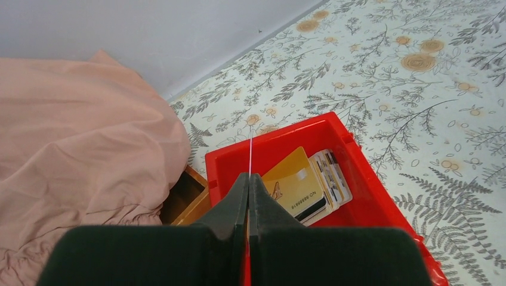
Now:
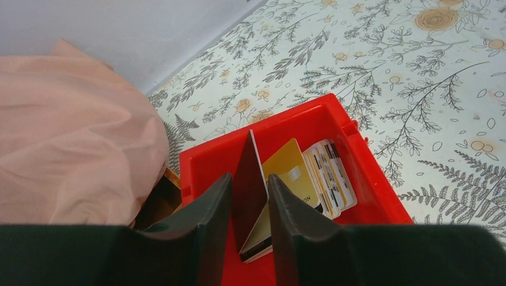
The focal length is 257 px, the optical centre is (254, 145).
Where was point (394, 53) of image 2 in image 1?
[383, 86]
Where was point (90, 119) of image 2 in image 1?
[129, 117]
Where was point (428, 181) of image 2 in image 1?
[406, 190]
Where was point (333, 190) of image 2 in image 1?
[333, 188]
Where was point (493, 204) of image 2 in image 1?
[456, 210]
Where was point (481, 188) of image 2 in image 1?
[448, 197]
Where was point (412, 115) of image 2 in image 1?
[395, 137]
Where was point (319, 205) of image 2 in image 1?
[323, 199]
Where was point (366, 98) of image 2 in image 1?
[359, 120]
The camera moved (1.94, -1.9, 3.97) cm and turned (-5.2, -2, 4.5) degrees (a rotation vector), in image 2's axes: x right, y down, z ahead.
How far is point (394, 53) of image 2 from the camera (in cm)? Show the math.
In image 1: (383, 86)
Lens distortion: small
Corrected for the turn = (383, 86) rotated by (5.2, 2, -4.5) degrees = (392, 49)
Shift in y = 49 - 53 = -4 px, too small to triangulate
Depth by eye: about 27.3 cm
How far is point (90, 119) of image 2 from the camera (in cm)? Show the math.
In image 1: (129, 117)
Lens distortion: small
Corrected for the turn = (129, 117) rotated by (5.2, 2, -4.5) degrees = (136, 103)
Shift in x = 136 - 90 = 46 px
Pixels from centre = 136 - 254 = -118 px
Depth = (focal length * move right - pixels from centre * move ahead) / shift = (257 * 1.94 - (-118) * 3.97) / 46 = (498.58 - (-468.46)) / 46 = 967.04 / 46 = 21.0 cm
